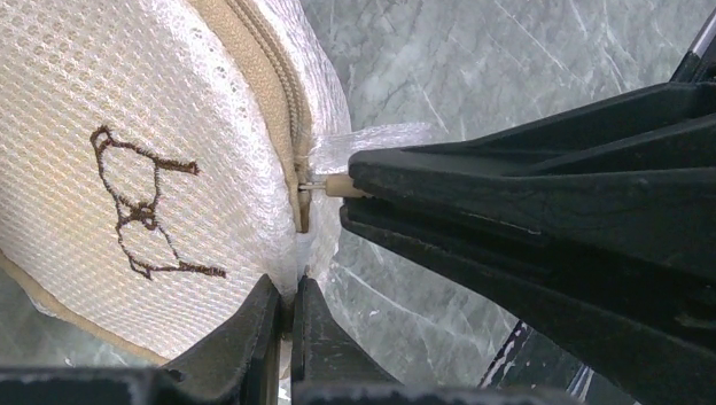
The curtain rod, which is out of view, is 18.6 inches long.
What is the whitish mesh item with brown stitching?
It is a mesh bag with a zipper, like a laundry bag.
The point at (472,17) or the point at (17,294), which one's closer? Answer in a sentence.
The point at (17,294) is closer.
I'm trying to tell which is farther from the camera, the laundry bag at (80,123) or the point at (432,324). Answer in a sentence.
The point at (432,324) is the more distant one.
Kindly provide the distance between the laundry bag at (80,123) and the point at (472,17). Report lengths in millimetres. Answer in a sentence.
The distance is about 271 mm.
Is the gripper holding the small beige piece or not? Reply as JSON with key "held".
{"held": true}
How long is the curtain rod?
18.6 inches
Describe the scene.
A pale mesh bag with beige trim and a brown embroidered design lies on a grey, marble-patterned surface. Black gripper fingers reach in from the right and hold a small beige piece at the bag's zipper. More dark gripper parts are at the bottom of the view.
